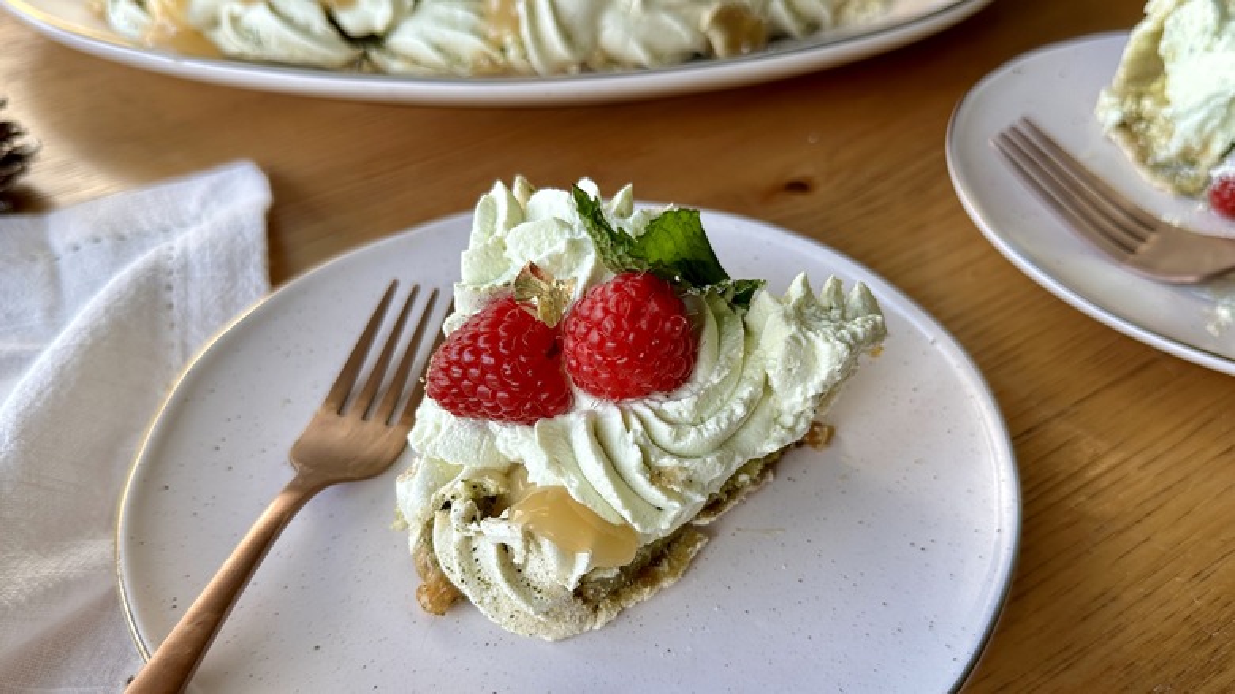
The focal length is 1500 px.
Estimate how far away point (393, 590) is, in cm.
27.4
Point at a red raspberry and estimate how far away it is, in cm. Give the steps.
Position in the image: (501, 368)
Opposite edges: (429, 368), (561, 366)
Apparent span = √((561 − 429)² + (368 − 366)²) = 132 px
Actual span ≈ 2.3 cm
Depth = focal length × actual span / apparent span = 1500 × 2.3 / 132 = 26.1 cm
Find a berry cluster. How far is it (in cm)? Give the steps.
Position in the image: (575, 349)
Opposite edges: (426, 384), (689, 324)
Apparent span = √((689 − 426)² + (384 − 324)²) = 270 px
Actual span ≈ 4.7 cm
Depth = focal length × actual span / apparent span = 1500 × 4.7 / 270 = 26.1 cm
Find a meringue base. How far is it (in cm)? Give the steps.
Position in the image: (602, 582)
Opposite edges: (425, 610), (798, 442)
Apparent span = √((798 − 425)² + (610 − 442)²) = 409 px
Actual span ≈ 7.4 cm
Depth = focal length × actual span / apparent span = 1500 × 7.4 / 409 = 27.1 cm
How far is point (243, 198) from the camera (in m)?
0.365
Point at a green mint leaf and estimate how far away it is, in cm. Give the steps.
Position in the image: (664, 251)
Opposite edges: (575, 205), (756, 290)
Apparent span = √((756 − 575)² + (290 − 205)²) = 200 px
Actual span ≈ 3.6 cm
Depth = focal length × actual span / apparent span = 1500 × 3.6 / 200 = 27.0 cm
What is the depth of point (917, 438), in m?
0.289
